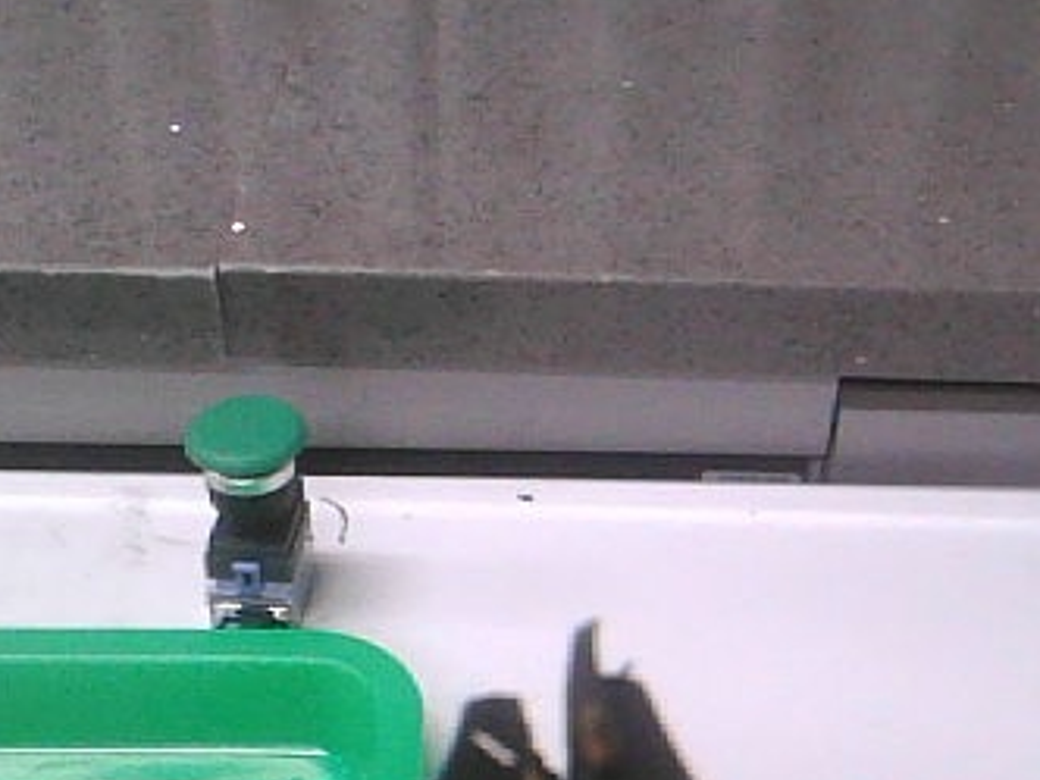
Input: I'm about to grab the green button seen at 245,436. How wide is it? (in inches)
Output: I'd put it at 1.5 in.
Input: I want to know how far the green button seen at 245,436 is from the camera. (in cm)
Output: Approximately 48.7 cm.
